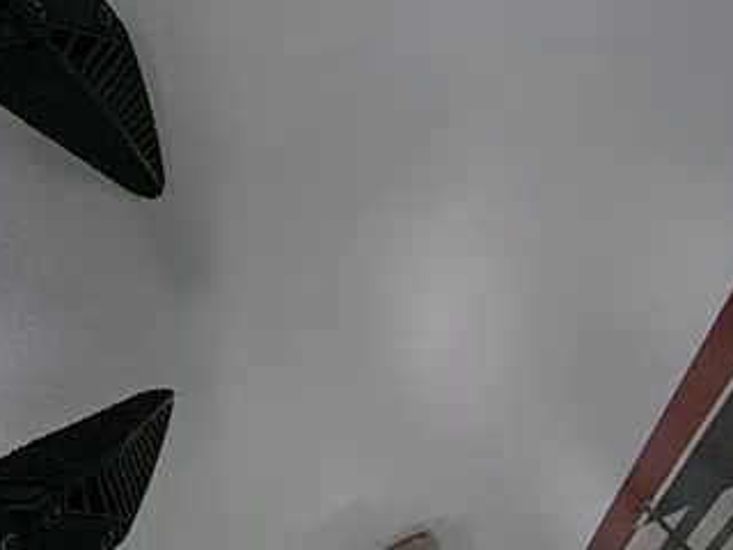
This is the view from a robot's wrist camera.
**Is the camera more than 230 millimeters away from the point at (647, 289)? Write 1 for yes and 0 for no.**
1

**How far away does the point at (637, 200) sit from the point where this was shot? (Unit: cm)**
28.3 centimeters

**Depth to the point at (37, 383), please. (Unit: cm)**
19.2 centimeters

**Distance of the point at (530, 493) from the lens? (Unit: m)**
0.424 meters

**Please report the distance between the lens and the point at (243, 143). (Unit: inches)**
7.0 inches

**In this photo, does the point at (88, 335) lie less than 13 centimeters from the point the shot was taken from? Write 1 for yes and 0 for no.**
0

